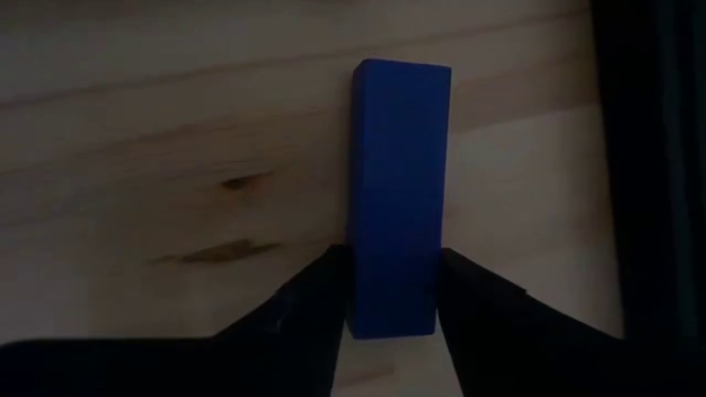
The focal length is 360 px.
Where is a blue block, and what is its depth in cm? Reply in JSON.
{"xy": [400, 88], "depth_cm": 9.1}
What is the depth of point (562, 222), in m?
0.11
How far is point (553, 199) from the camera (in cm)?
11.1
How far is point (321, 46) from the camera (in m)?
0.09
